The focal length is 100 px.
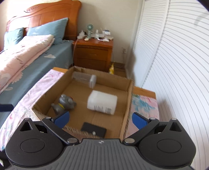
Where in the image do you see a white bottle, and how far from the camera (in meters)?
(102, 103), 0.284 meters

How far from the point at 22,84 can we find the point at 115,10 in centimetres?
136.1

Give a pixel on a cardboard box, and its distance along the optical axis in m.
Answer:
(129, 104), 0.277 m

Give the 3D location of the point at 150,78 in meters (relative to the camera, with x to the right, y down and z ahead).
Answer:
(0.369, -0.082, 0.668)

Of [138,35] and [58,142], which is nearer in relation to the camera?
[58,142]

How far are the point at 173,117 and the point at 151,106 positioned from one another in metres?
0.147

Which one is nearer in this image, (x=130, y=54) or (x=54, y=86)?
(x=54, y=86)

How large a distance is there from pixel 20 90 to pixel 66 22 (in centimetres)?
102.6

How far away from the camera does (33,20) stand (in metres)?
0.960

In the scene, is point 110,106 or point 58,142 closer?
point 58,142

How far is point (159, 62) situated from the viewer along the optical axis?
0.544m

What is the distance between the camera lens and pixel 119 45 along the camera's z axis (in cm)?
137.0

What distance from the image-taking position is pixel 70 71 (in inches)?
14.68

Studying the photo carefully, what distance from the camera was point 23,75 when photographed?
0.563 meters

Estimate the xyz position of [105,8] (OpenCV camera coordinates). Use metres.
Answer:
(0.058, -1.105, 0.989)

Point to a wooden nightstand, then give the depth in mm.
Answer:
(93, 54), 1119 mm

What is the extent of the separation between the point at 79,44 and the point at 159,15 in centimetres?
89.8

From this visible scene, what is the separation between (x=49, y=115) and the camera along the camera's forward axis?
280 millimetres

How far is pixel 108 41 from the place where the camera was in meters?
1.114

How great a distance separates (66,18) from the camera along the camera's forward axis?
0.965m

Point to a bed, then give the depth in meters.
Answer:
[26,54], 0.625 meters

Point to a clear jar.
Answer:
(85,78)
